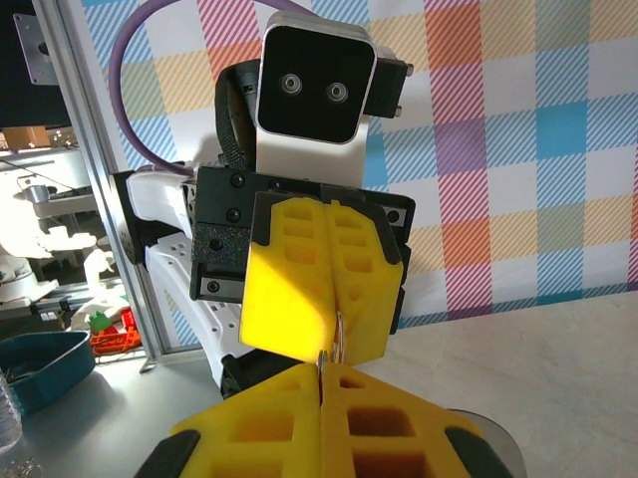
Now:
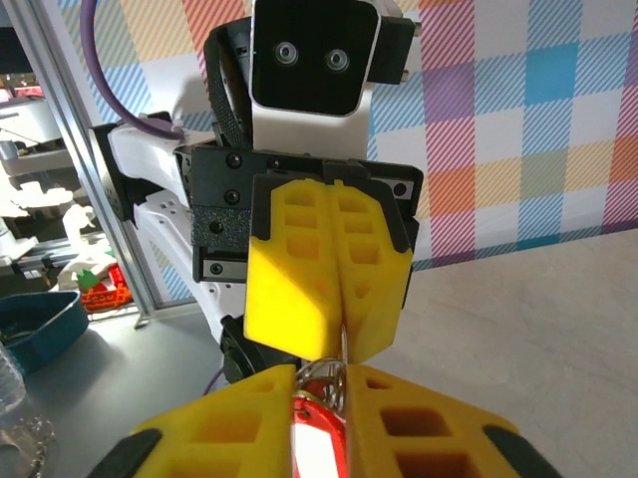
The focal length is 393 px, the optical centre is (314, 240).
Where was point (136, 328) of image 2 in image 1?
[141, 372]
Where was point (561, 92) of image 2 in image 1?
[574, 147]
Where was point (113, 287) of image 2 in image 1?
[123, 330]
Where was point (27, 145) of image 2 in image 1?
[59, 191]
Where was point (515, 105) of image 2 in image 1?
[528, 159]
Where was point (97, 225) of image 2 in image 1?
[115, 270]
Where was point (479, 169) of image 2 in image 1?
[494, 221]
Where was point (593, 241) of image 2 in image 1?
[619, 298]
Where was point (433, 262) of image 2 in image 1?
[448, 315]
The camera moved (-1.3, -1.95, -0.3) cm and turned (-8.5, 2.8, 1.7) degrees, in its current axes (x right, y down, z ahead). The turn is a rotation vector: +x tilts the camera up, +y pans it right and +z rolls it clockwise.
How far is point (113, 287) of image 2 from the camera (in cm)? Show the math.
Same point in image 1: (123, 330)
Lens distortion: small
Corrected for the turn = (123, 330) rotated by (8.5, -2.8, -1.7) degrees = (105, 278)
Disparity in y = 278 - 287 = -9 px, too small to triangulate
Depth ≈ 83.5 cm
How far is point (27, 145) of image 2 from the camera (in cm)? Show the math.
Same point in image 1: (59, 191)
Lens distortion: small
Corrected for the turn = (59, 191) rotated by (8.5, -2.8, -1.7) degrees = (20, 136)
Disparity in y = 136 - 145 = -9 px, too small to triangulate
Depth ≈ 78.8 cm
